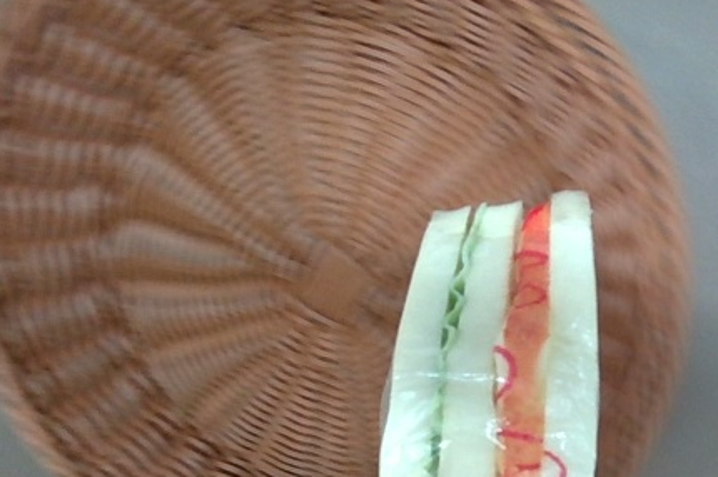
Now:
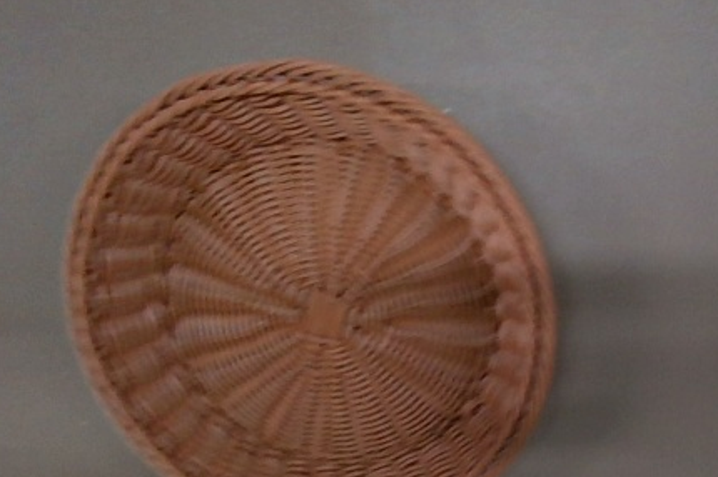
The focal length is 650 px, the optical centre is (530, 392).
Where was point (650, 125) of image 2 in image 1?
out of view
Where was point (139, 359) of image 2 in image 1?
[41, 257]
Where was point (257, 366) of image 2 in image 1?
[215, 321]
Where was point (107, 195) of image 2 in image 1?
out of view
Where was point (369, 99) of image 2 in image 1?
out of view
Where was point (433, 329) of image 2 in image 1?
hidden
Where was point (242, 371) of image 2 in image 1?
[192, 321]
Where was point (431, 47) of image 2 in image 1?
out of view
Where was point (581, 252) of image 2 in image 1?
[712, 313]
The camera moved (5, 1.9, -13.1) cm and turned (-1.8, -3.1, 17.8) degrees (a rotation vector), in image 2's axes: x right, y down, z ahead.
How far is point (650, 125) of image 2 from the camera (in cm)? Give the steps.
In image 1: out of view, so can't triangulate
Estimated depth ≈ 39.9 cm
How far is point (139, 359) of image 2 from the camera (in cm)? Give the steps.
In image 1: (41, 257)
Lens distortion: small
Corrected for the turn = (41, 257) rotated by (1.8, 3.1, -17.8) degrees = (72, 387)
Shift in x = 72 - 139 = -67 px
Pixels from centre = 72 - 530 = -458 px
Depth = (focal length × move right - pixels from centre × move ahead) / shift = (650 × 5 - (-458) × (-13.1)) / (-67) = (3250 - 5999.8) / (-67) = -2749.8 / (-67) = 41.0 cm
